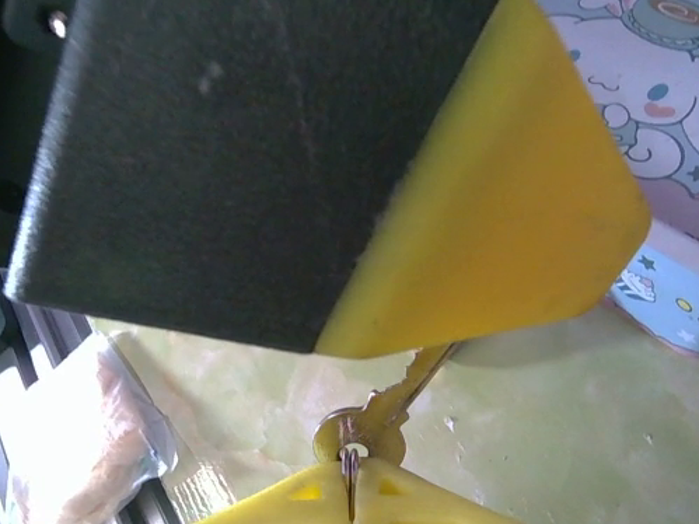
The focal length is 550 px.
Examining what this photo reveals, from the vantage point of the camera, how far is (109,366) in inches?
10.57

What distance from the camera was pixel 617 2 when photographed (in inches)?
8.50

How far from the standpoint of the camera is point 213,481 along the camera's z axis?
23.7cm

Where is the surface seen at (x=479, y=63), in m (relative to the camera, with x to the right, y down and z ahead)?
(0.010, -0.016, 0.044)

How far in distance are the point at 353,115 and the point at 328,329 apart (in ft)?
0.07

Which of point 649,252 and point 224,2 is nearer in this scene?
point 224,2

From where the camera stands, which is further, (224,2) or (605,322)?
(605,322)

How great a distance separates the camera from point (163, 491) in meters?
0.24

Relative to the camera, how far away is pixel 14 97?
0.211 ft

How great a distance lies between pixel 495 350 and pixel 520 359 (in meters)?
0.01

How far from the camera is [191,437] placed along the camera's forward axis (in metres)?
0.25

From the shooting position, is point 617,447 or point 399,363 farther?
point 399,363

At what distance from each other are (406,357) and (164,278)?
0.20 metres

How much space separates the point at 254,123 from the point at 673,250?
6.52 inches

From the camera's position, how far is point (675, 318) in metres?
0.20

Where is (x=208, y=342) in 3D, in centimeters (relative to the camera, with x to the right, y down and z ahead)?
(-7.2, 4.1, 27.4)

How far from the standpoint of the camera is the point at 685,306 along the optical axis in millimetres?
189
